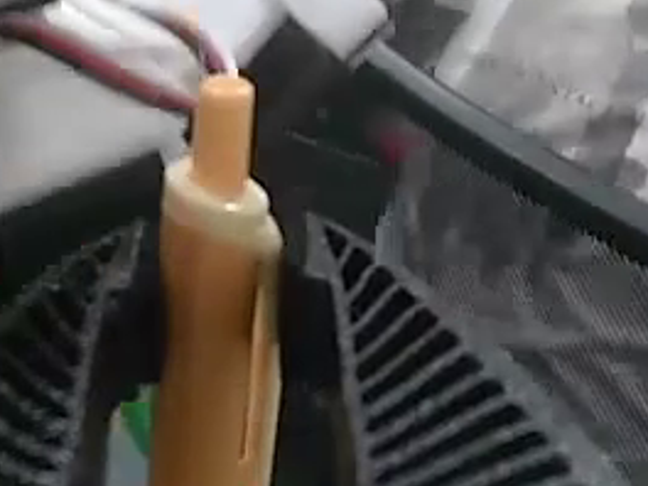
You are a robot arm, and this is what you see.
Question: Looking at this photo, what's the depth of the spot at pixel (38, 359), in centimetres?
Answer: 10.8 centimeters

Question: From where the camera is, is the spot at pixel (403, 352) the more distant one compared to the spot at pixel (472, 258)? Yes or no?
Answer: no

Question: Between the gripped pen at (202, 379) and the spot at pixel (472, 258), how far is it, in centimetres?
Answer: 59.3 centimeters

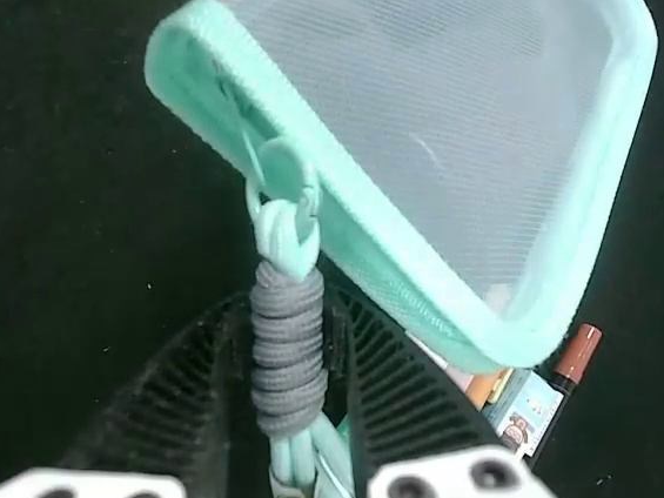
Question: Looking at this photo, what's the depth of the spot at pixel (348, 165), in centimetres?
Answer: 12.2 centimeters

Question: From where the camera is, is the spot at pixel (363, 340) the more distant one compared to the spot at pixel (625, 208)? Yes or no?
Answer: no

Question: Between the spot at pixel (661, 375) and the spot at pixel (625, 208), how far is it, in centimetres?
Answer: 7.6 centimeters

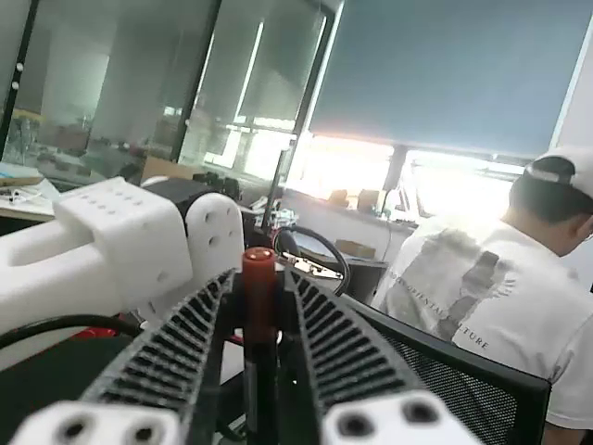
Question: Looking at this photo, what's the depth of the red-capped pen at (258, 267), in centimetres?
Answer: 12.9 centimeters

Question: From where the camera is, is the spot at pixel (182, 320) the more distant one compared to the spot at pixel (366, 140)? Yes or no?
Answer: no

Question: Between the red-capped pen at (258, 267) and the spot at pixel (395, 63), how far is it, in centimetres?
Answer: 330.8 centimeters

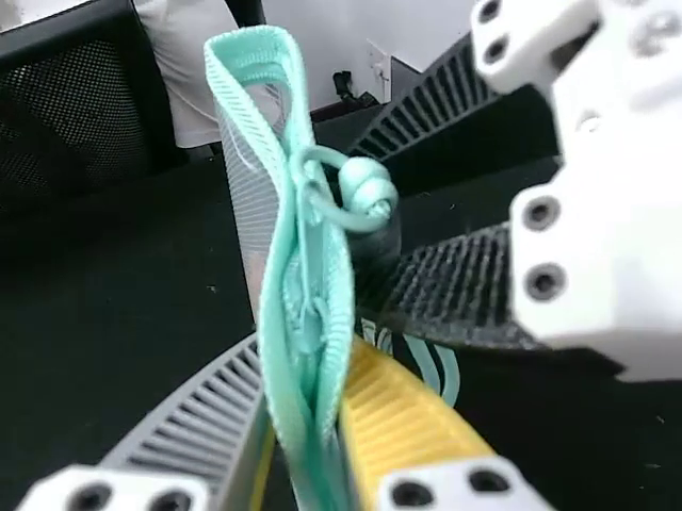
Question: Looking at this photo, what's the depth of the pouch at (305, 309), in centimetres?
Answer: 10.0 centimeters

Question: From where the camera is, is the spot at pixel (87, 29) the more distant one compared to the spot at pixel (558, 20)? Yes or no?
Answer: yes

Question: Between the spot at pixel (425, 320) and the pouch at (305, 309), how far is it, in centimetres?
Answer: 2.5 centimeters

